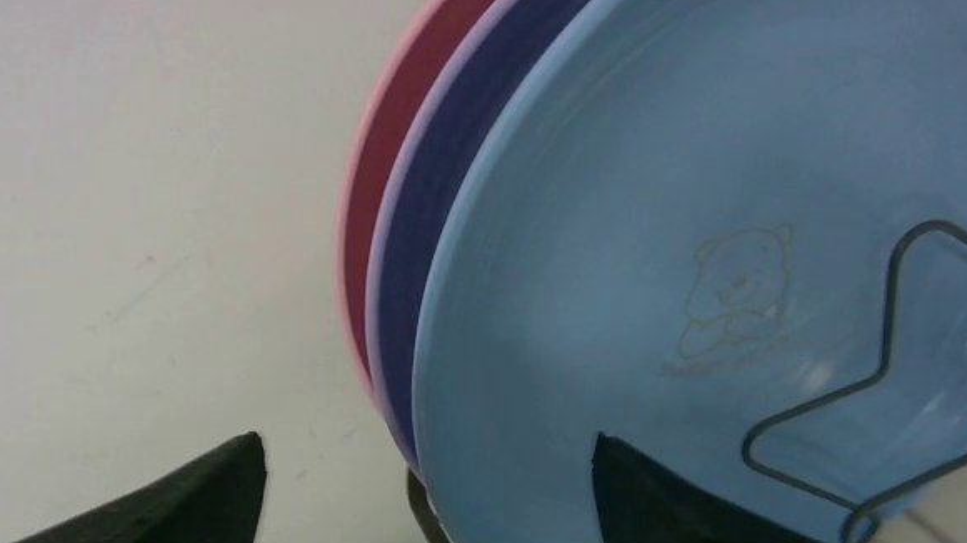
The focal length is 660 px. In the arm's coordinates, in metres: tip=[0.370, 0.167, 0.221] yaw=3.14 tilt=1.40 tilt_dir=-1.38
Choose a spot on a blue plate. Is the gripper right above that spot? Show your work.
Blue plate: pixel (541, 2)
Spot straight below the gripper: (460, 458)
Offset right in the picture ≈ 0.063 m
Offset up in the picture ≈ 0.066 m
Picture right, in the arm's axes = (cos(yaw), sin(yaw)) = (cos(3.14), sin(3.14)) = (-1.000, 0.002)
Picture up, in the arm's axes = (-sin(yaw), cos(yaw)) = (-0.002, -1.000)
Move = offset right * picture right + offset up * picture up = 0.063 * (-1.000, 0.002) + 0.066 * (-0.002, -1.000) = (-0.063, -0.066) m
New position = tip + move = (0.370, 0.167) + (-0.063, -0.066) = (0.307, 0.101) m
Distance to move = sqrt((-0.063)^2 + (-0.066)^2) = 0.091 m
Lined up (within 0.02 m)? 0.091 >= 0.02, so no
